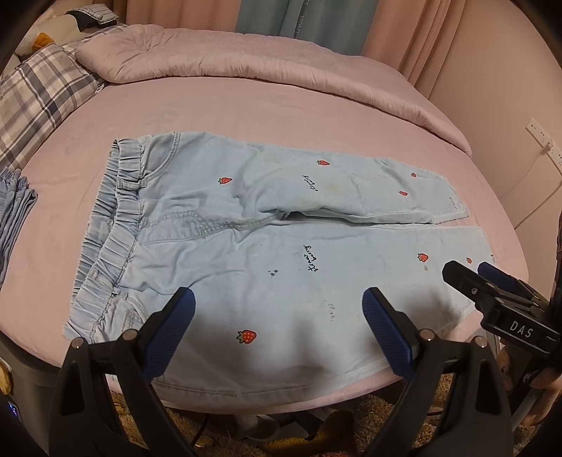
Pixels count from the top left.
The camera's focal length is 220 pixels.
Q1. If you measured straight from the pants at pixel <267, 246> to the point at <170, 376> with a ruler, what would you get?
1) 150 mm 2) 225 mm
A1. 1) 150 mm

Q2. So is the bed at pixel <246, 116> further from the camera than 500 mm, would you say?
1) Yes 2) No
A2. 2) No

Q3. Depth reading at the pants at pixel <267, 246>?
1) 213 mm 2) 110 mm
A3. 1) 213 mm

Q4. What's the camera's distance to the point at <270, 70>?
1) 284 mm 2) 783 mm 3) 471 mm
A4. 3) 471 mm

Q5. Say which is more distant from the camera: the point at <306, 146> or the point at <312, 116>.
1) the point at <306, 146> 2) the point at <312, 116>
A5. 2) the point at <312, 116>

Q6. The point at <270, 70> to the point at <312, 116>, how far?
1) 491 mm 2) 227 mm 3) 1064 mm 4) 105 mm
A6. 2) 227 mm

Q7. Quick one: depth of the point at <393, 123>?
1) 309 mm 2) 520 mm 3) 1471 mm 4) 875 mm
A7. 2) 520 mm

